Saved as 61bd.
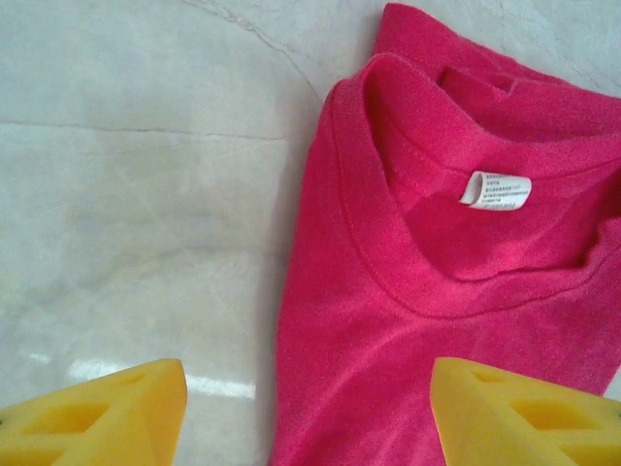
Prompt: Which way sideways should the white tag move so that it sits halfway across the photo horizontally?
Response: Left.

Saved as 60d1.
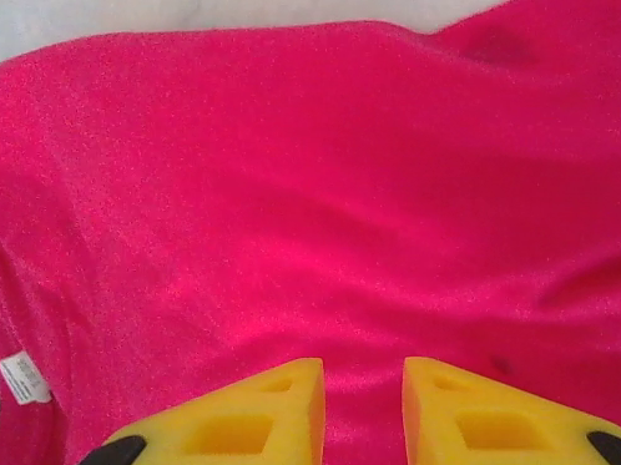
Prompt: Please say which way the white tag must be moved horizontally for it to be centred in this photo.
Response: Right.

